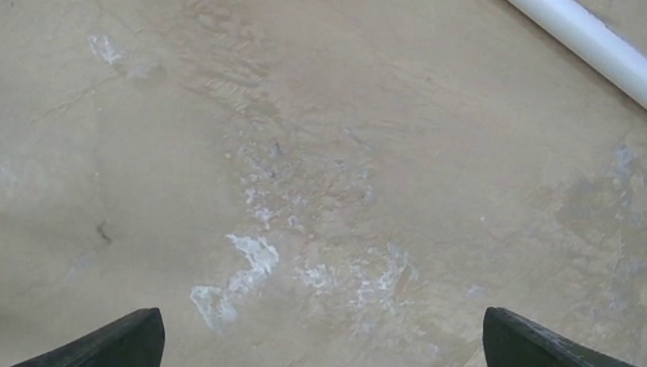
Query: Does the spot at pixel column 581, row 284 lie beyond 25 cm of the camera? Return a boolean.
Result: True
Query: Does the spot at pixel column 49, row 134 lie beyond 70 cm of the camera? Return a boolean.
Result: False
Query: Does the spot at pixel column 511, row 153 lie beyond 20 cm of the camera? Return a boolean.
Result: True
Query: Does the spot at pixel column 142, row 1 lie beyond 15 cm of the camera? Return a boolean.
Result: True
